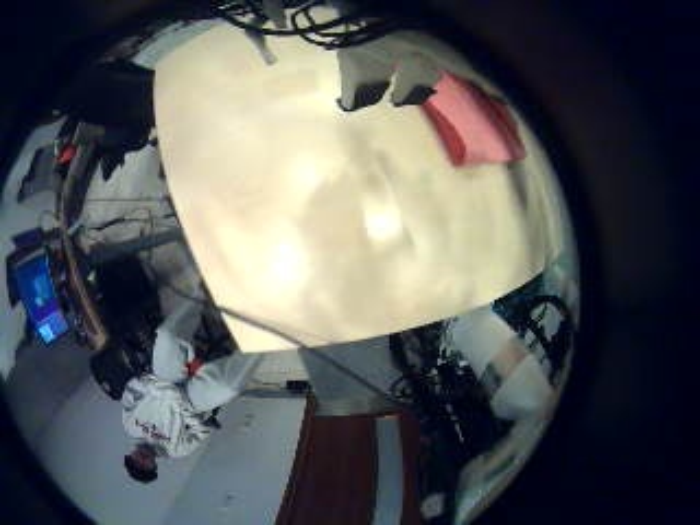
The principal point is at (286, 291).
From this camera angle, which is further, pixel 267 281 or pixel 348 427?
pixel 348 427

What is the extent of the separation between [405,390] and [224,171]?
0.764 metres

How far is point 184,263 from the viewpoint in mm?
1200

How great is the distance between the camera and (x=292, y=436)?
42.27 inches

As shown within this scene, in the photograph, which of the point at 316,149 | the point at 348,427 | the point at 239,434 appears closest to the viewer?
the point at 316,149

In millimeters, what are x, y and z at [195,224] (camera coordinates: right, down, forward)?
(-130, -97, 208)

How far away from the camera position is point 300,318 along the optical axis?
23.0 centimetres

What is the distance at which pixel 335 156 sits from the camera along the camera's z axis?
0.454ft

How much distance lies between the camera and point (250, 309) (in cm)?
24.5

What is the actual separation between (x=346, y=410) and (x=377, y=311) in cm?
154.2

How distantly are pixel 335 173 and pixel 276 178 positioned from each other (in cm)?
6.6

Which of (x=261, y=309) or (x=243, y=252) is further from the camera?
(x=261, y=309)

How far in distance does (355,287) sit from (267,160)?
0.184m

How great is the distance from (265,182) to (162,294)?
5.777ft

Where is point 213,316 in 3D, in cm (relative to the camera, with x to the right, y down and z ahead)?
(-60.9, 20.9, 129.4)

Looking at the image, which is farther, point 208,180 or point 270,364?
point 270,364

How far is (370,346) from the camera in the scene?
44.0 cm

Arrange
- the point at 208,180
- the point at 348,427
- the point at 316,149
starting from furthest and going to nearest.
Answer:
1. the point at 348,427
2. the point at 208,180
3. the point at 316,149

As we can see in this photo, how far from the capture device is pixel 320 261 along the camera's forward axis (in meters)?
0.191

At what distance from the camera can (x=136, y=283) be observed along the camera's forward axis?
1.294 meters

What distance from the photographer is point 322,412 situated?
1.302 metres

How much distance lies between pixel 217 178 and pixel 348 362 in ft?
1.829

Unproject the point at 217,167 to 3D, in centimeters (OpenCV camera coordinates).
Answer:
(-8.8, -16.0, 16.8)
